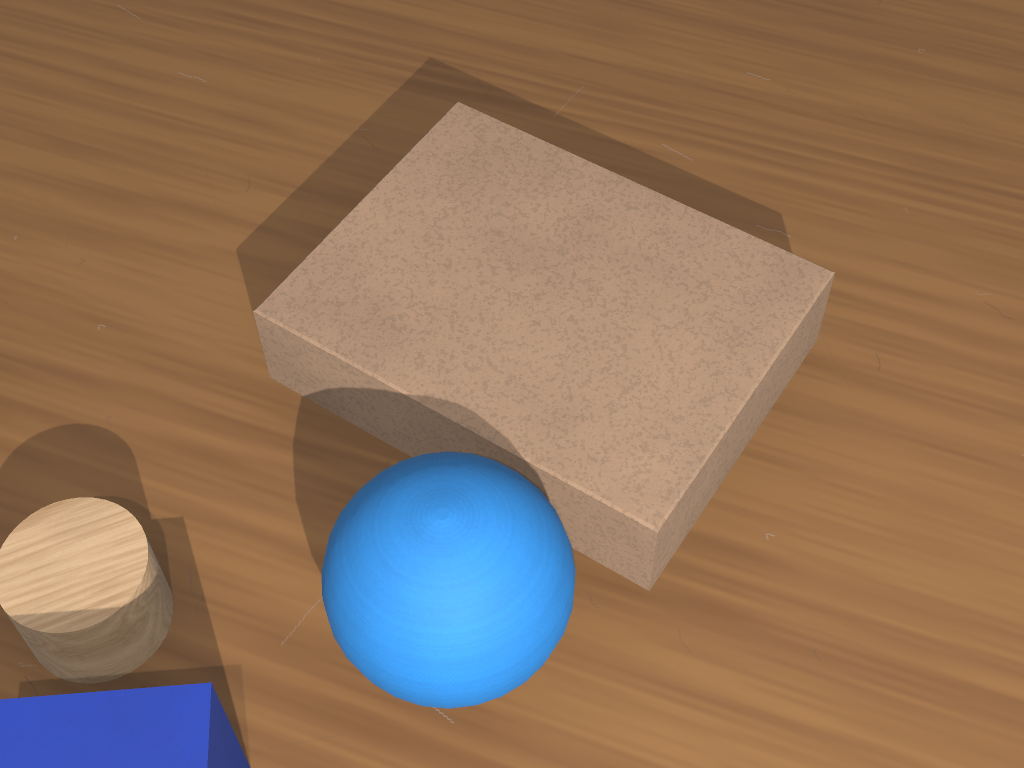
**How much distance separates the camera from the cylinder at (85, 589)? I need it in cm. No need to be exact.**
37

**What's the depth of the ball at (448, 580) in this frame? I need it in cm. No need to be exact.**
34

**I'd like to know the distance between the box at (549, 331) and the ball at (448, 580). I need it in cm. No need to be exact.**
10

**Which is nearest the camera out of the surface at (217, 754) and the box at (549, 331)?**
surface at (217, 754)

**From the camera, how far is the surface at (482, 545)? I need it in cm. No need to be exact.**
34

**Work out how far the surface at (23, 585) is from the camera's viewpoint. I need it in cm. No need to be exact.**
37

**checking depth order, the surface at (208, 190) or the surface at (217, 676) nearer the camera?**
surface at (217, 676)

